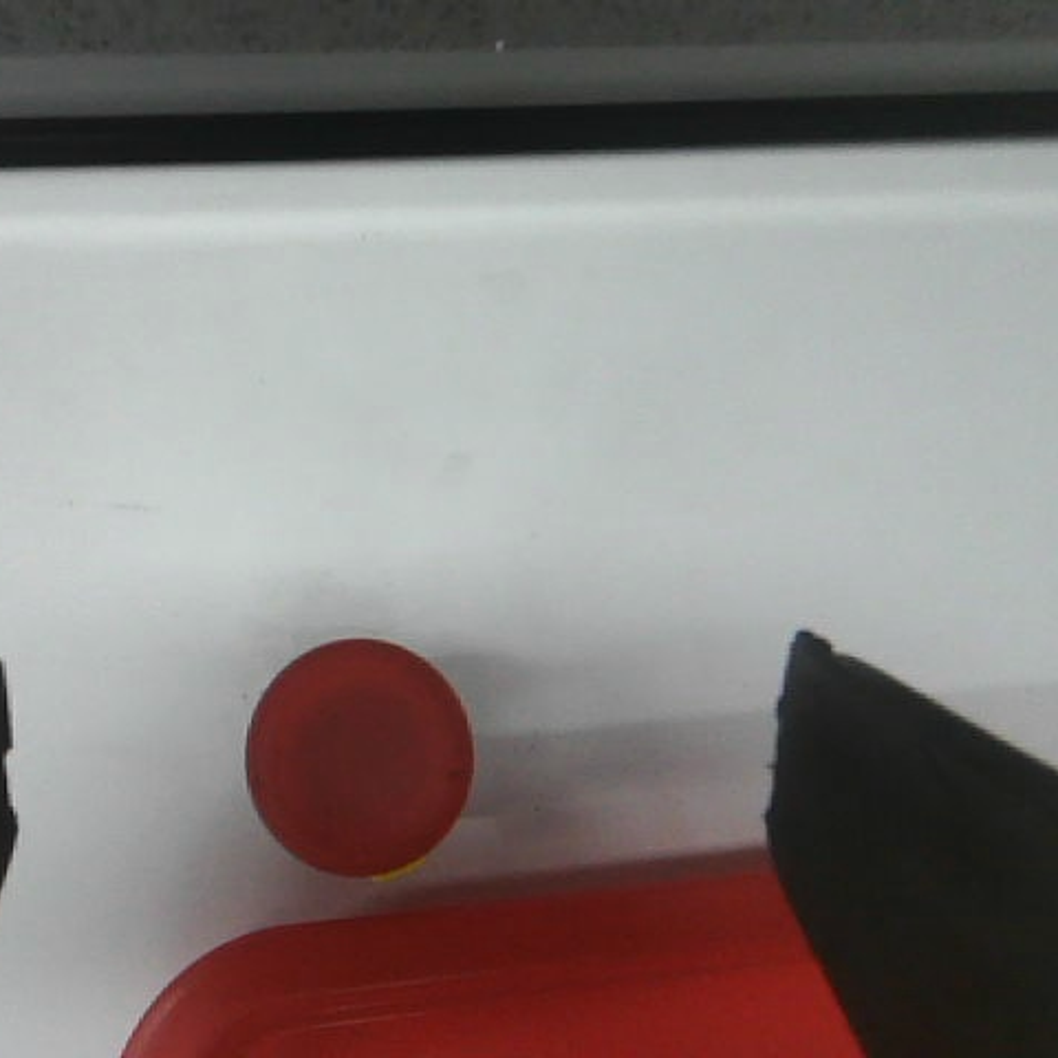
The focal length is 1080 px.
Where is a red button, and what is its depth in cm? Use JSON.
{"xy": [358, 737], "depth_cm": 18.3}
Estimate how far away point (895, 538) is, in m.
0.281
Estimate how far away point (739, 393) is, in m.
0.288
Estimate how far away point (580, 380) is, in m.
0.285
